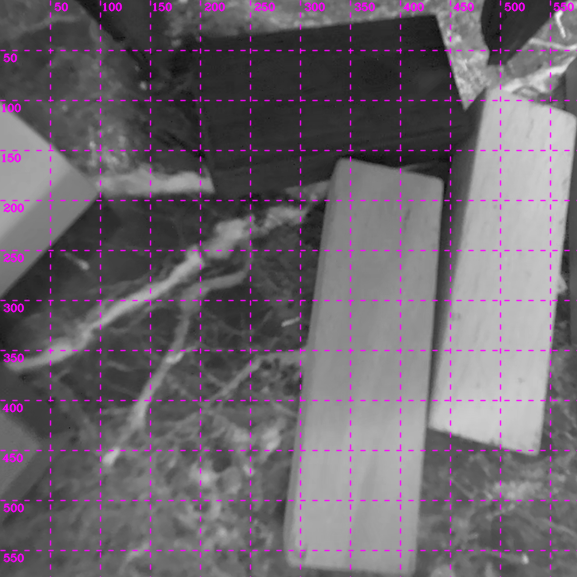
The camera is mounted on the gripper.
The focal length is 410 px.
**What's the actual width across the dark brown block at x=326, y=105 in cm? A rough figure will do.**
Around 3 cm, I'd say.

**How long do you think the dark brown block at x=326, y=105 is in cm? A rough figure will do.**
That's around 6 cm.

